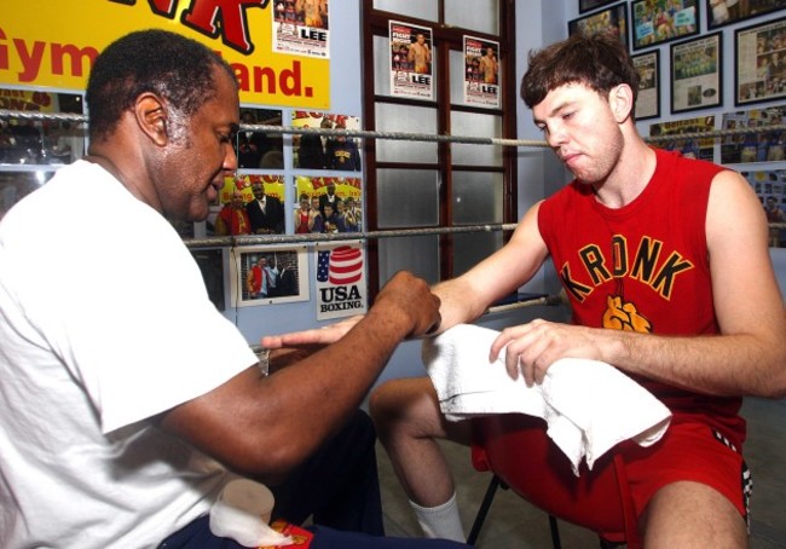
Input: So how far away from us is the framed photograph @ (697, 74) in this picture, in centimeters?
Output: 341.3 cm
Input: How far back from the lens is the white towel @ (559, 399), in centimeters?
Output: 119.5 cm
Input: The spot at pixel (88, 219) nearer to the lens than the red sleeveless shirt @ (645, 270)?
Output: yes
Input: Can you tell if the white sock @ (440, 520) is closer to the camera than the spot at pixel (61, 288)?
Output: no
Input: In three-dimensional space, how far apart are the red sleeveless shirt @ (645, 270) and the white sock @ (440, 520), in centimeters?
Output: 65.2 cm
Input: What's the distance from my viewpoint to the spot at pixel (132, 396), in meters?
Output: 0.986 m
